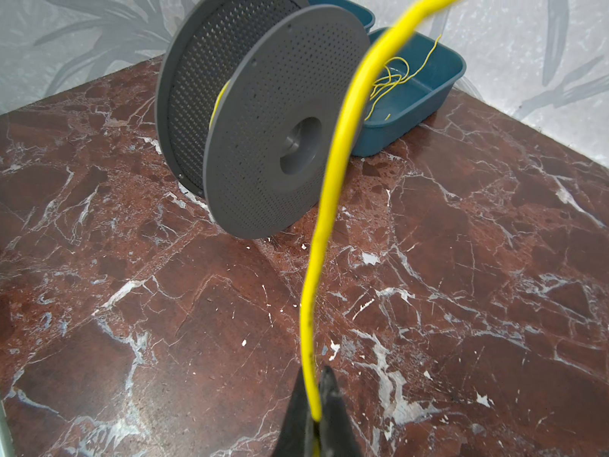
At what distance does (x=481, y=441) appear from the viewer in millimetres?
211

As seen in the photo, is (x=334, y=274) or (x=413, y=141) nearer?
(x=334, y=274)

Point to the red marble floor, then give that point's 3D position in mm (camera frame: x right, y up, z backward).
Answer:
(510, 296), at (227, -70, -273)

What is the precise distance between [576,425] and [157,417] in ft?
1.194

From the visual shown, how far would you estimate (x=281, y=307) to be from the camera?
0.879 feet

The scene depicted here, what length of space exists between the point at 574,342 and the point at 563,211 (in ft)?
0.546

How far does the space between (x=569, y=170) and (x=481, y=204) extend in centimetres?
16.3

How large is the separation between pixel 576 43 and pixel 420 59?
0.680 feet

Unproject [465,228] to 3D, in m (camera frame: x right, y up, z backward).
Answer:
(0.203, 0.000, -0.316)

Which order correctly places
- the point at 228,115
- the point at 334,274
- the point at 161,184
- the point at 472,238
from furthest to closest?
the point at 161,184 > the point at 472,238 > the point at 334,274 > the point at 228,115

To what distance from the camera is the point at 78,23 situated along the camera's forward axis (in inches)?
18.26

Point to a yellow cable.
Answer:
(336, 178)

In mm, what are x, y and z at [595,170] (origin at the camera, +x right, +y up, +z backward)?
(429, 81, -365)

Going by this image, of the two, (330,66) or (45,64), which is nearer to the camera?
(330,66)

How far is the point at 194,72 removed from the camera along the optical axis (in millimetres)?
197

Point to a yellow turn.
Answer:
(219, 99)

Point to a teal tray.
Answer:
(403, 127)

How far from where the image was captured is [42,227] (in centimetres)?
31.8

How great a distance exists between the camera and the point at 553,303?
269 millimetres

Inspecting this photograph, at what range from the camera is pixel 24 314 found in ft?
0.876

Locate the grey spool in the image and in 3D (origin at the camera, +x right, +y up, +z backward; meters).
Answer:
[273,130], at (-0.024, 0.070, -0.199)

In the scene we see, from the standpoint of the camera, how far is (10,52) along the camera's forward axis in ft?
1.424
